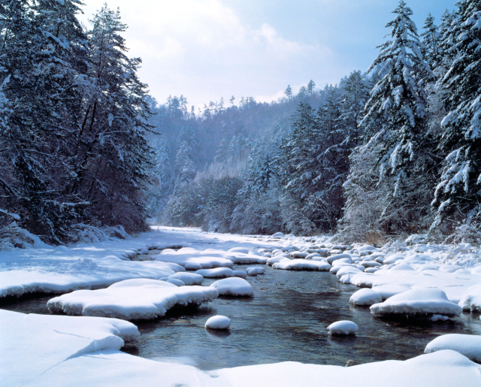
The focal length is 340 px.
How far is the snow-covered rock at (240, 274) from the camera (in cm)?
891.4
